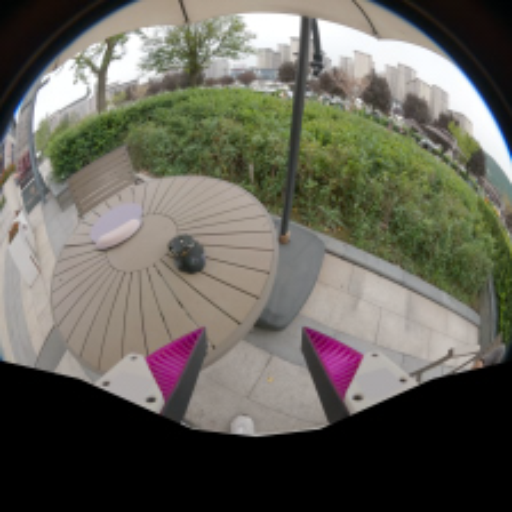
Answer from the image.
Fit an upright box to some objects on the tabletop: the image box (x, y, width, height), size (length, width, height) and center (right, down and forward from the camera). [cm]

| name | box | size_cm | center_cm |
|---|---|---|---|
| black cat figurine | [169, 235, 37, 39] | [10.6, 7.1, 4.6] | [-17.1, -0.2, 47.7] |

